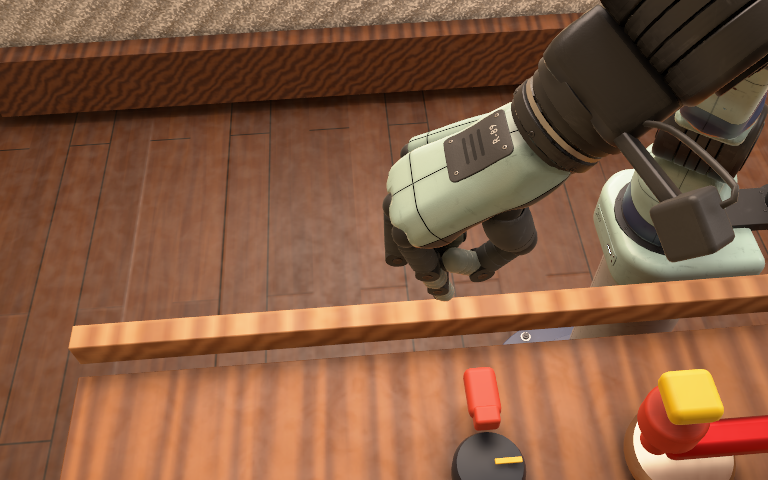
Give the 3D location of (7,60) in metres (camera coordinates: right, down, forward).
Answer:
(-1.135, -0.541, 2.182)

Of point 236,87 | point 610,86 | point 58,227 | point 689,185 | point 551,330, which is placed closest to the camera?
point 610,86

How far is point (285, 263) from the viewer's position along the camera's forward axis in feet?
6.798

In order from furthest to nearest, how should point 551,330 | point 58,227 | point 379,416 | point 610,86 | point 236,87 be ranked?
point 236,87 → point 58,227 → point 551,330 → point 379,416 → point 610,86

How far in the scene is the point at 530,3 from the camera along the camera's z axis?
2.240 m

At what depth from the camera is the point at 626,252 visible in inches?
44.34

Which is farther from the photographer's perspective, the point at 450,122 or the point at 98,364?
the point at 450,122

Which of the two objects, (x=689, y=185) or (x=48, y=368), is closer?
(x=689, y=185)

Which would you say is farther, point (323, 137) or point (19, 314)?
point (323, 137)

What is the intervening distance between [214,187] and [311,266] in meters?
0.436

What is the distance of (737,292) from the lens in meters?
0.841

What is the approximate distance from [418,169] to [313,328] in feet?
1.428

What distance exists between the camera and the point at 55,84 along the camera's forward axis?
226.0cm

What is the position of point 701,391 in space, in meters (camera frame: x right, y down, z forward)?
(0.262, 0.125, 0.597)

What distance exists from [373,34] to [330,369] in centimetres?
160.3

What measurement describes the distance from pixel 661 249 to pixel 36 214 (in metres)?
1.828

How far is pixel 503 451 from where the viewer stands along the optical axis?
2.429ft

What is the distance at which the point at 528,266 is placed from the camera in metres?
2.056

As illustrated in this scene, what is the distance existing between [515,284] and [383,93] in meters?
0.862

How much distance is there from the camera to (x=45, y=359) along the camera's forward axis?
1.902 m

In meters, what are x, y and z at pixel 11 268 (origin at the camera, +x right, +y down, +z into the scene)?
(-1.067, 0.082, 2.074)

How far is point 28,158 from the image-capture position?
2.325 metres

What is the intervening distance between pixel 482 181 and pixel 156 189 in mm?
2002
